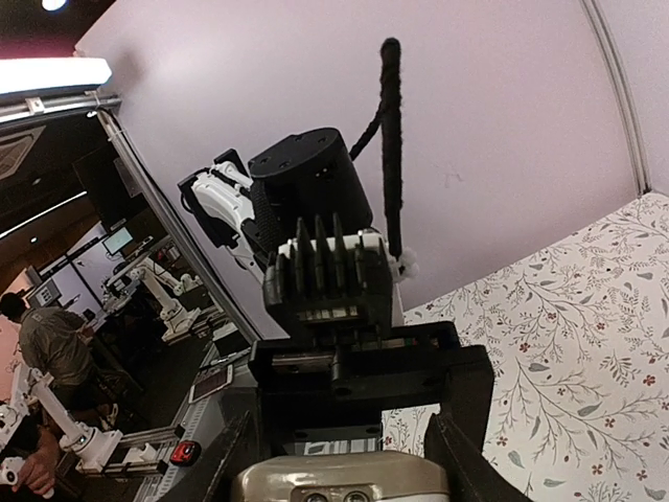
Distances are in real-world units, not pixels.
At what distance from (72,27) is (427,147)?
290.7 cm

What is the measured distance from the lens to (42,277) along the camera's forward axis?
2757 millimetres

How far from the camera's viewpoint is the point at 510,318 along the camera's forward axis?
55.7 cm

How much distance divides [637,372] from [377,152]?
572 millimetres

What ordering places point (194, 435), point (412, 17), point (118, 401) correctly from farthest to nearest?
point (118, 401) → point (194, 435) → point (412, 17)

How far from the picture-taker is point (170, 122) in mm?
669

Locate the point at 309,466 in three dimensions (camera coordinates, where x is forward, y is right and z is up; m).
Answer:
(0.068, -0.006, -0.047)

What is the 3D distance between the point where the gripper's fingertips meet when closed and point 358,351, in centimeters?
6.5

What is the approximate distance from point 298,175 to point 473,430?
0.482ft

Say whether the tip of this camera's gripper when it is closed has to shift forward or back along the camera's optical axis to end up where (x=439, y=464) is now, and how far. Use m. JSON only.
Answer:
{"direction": "back", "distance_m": 0.017}

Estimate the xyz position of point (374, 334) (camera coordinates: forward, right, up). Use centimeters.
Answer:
(15.3, 1.7, -3.7)

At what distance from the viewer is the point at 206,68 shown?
61.9 cm

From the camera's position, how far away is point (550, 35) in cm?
53.2

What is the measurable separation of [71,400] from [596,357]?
3.181 m

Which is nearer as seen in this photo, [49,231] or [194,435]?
[194,435]

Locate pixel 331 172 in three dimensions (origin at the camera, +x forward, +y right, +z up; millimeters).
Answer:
(188, -2, 42)

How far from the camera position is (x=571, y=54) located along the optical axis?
1.777ft

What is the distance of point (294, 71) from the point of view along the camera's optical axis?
615 mm

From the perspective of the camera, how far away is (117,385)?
2819 millimetres

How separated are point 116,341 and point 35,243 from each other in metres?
2.036

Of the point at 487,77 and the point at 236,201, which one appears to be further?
the point at 487,77

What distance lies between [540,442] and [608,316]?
0.229 m

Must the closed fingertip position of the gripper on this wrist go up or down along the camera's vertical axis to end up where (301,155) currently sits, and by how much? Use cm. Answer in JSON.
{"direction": "up", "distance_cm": 10.4}

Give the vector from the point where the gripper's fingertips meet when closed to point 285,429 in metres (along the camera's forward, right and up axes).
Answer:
(0.080, -0.028, -0.043)

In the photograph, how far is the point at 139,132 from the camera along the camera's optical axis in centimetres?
68.0

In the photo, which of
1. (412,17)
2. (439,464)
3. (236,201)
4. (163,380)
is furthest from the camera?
(163,380)
